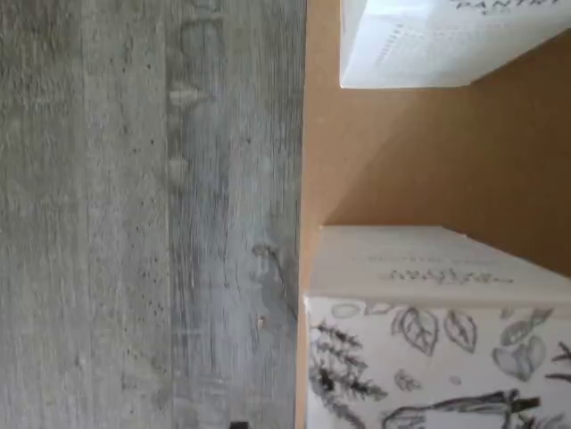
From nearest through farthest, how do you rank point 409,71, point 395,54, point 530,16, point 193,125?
point 530,16 → point 395,54 → point 409,71 → point 193,125

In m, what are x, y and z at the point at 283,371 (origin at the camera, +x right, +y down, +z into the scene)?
(-0.007, 0.103, 0.378)

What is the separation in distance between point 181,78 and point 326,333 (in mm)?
286

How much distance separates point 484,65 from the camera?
0.22 m

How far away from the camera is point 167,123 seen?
360mm

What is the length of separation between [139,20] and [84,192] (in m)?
0.12

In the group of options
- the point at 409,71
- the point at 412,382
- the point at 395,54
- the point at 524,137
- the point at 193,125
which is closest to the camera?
the point at 412,382

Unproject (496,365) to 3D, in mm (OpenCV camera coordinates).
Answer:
(39, 27, 105)

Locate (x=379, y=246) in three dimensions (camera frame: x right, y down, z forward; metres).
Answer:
(0.030, 0.008, 0.189)

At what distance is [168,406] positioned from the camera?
0.38 m

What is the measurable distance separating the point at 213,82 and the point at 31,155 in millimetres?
132

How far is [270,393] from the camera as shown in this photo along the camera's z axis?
1.246 ft

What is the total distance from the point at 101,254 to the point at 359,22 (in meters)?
0.27

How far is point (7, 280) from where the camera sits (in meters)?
0.38

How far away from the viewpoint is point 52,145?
36.3 cm

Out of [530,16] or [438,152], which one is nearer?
[530,16]

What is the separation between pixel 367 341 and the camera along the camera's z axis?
10.8cm

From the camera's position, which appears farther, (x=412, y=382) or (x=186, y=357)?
(x=186, y=357)

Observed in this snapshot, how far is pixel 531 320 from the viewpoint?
4.10 inches

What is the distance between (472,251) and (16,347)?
33.4 cm

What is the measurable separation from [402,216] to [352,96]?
6.9 centimetres

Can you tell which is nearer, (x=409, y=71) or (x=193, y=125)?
(x=409, y=71)

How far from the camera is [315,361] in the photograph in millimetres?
111
